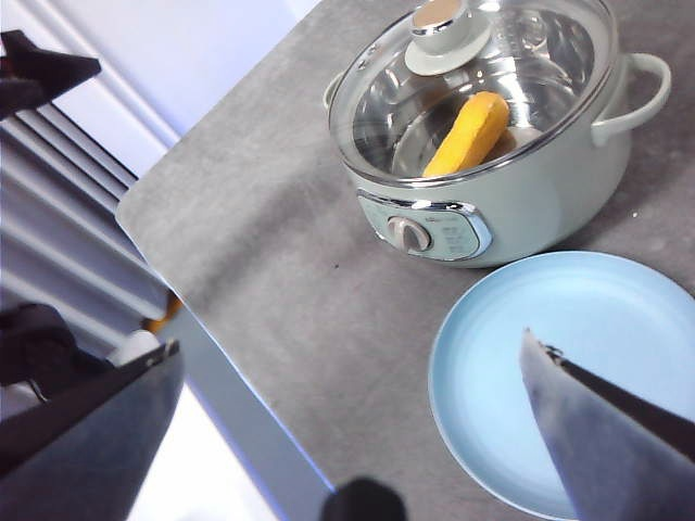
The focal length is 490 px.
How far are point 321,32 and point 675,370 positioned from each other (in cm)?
76.5

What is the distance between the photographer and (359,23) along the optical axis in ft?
2.709

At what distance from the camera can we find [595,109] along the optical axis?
0.342 m

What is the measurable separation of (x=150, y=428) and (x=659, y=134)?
510 millimetres

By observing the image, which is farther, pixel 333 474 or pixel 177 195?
pixel 177 195

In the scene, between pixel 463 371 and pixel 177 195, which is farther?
pixel 177 195

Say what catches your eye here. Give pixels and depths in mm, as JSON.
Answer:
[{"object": "steamer", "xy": [553, 206], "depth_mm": 379}, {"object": "yellow corn", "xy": [467, 137], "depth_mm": 445}]

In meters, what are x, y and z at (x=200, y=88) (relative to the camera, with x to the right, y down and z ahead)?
(-0.465, -0.509, 1.465)

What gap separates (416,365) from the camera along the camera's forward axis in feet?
1.418

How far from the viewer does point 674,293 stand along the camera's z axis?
13.96 inches

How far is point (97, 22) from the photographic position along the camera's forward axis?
1260 mm

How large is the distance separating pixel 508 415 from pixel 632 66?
0.274m

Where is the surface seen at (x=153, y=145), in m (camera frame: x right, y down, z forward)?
(-0.611, -0.341, 1.481)

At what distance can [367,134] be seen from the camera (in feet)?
1.575

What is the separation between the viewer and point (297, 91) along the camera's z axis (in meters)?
0.787

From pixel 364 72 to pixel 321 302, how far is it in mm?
238

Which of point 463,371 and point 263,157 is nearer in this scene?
point 463,371

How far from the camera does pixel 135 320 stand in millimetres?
1671
